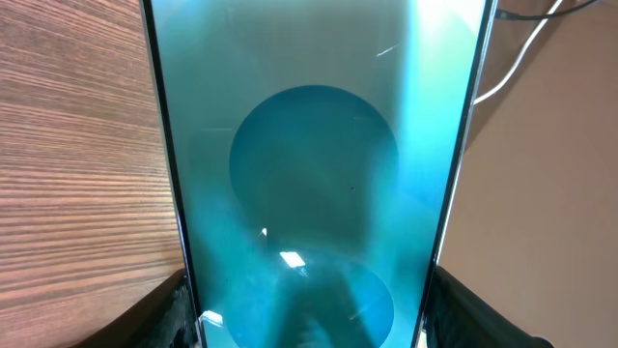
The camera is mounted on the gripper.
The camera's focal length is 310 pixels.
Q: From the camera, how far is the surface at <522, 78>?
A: From where the picture was taken, the surface at <522, 78> is about 65.2 cm away.
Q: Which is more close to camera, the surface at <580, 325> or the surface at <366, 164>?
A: Measured from the camera, the closer of the surface at <580, 325> and the surface at <366, 164> is the surface at <366, 164>.
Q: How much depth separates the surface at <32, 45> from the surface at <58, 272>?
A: The depth offset of the surface at <58, 272> relative to the surface at <32, 45> is 9.3 cm.
